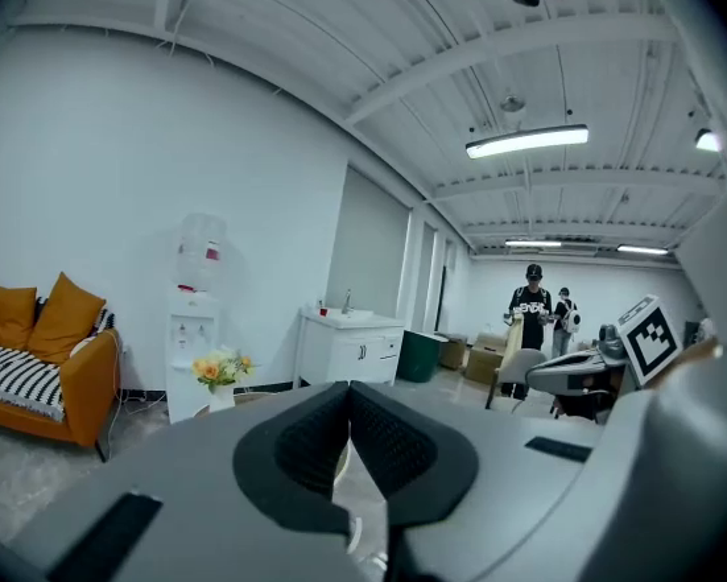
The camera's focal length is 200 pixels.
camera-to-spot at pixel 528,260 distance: 13.6 ft
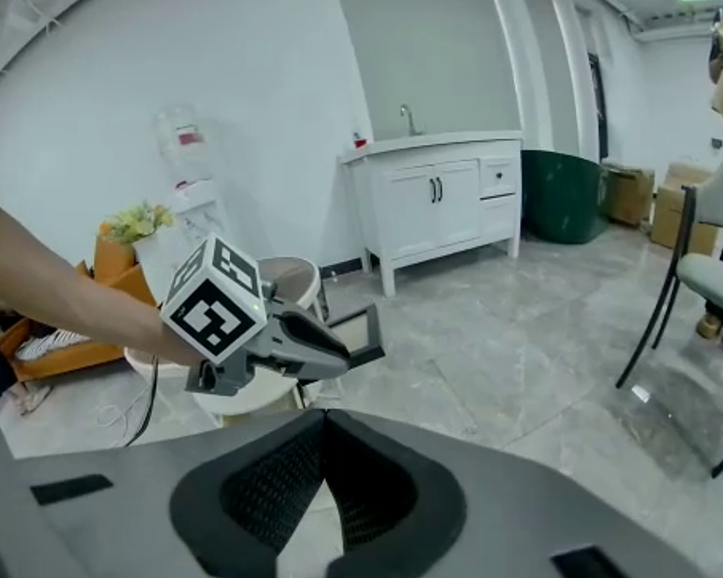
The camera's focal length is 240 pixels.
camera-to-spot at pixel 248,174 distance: 4.3 ft
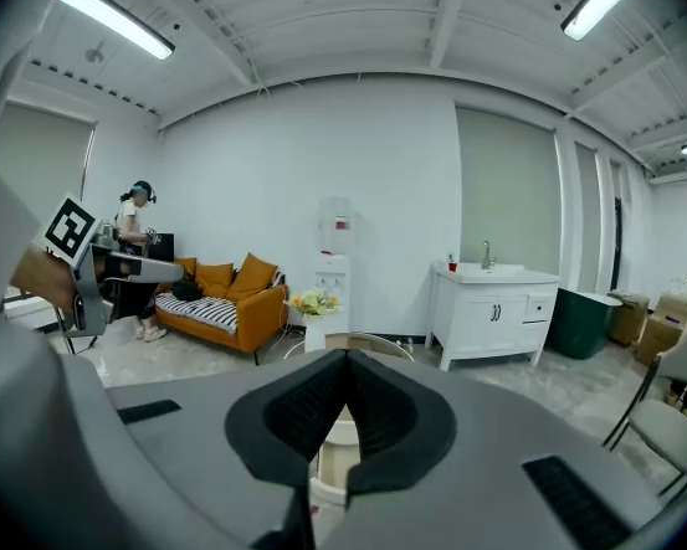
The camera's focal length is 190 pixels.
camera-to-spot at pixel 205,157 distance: 5.7 ft
